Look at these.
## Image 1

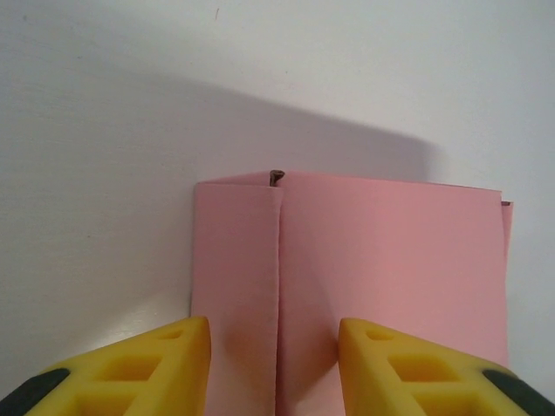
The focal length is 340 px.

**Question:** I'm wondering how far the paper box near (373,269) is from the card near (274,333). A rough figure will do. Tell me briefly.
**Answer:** I get 4 cm.

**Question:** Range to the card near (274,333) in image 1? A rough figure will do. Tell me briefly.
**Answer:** I'd estimate 8 cm.

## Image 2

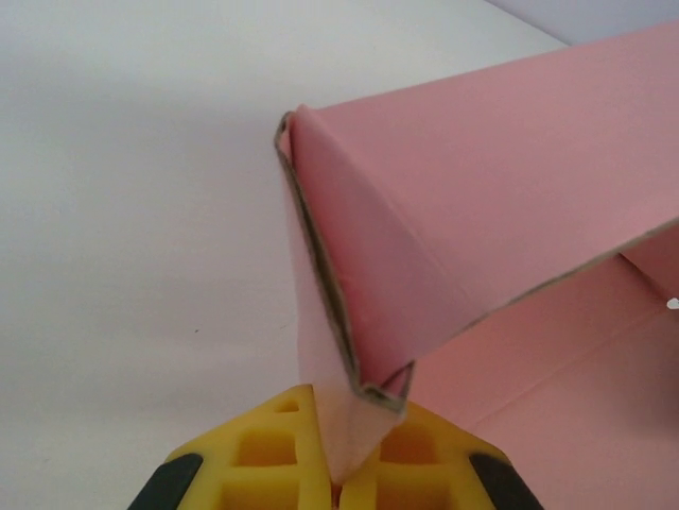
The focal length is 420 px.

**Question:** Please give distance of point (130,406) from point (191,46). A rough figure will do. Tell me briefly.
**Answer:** Somewhere around 22 cm.

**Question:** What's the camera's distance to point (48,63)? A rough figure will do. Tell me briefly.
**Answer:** Around 22 cm.

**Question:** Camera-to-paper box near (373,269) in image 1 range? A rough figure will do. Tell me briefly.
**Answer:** About 10 cm from the camera.

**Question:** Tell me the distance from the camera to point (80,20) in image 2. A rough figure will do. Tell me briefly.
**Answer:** It's about 24 cm away.

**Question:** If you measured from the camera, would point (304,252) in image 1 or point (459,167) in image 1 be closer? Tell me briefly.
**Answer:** The closer one is point (304,252) in image 1.

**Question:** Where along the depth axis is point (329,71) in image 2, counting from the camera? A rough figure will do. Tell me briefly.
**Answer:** The camera is 32 cm from point (329,71) in image 2.

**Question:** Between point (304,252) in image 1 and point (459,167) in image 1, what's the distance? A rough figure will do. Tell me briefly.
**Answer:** 19 cm or so.

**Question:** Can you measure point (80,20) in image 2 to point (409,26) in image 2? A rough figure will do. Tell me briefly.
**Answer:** 28 cm

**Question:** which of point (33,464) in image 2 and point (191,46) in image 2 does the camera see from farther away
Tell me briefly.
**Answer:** Point (191,46) in image 2 sits farther back.

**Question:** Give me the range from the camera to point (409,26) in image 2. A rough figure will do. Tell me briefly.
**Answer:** Roughly 39 cm from the viewpoint.

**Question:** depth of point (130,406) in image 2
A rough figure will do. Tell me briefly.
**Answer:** 18 cm from the camera.

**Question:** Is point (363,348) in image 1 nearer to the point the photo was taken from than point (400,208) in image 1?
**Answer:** Yes

